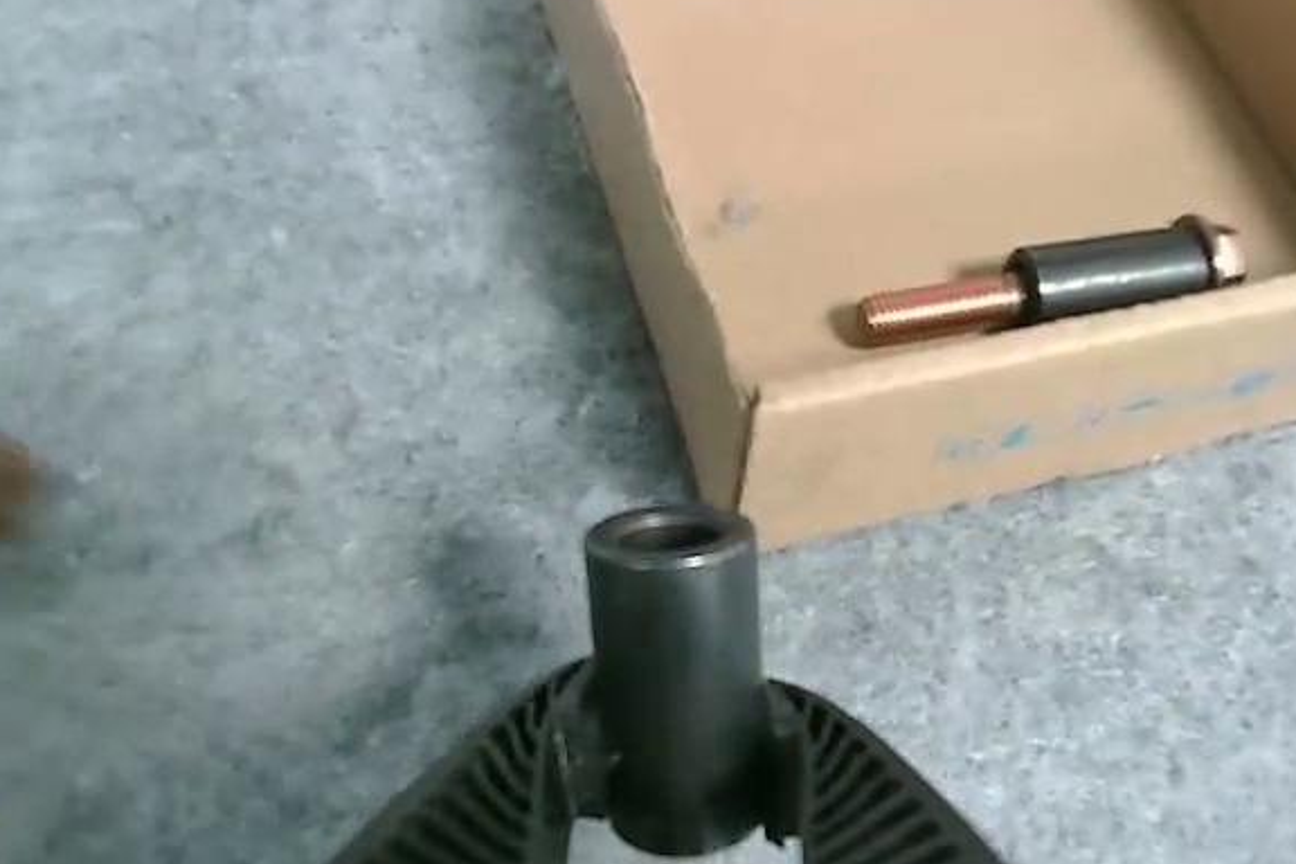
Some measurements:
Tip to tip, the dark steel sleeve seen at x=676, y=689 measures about 3.8 cm.
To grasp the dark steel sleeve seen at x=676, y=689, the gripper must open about 1.9 cm.
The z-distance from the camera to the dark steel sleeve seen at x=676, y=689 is 10.6 cm.
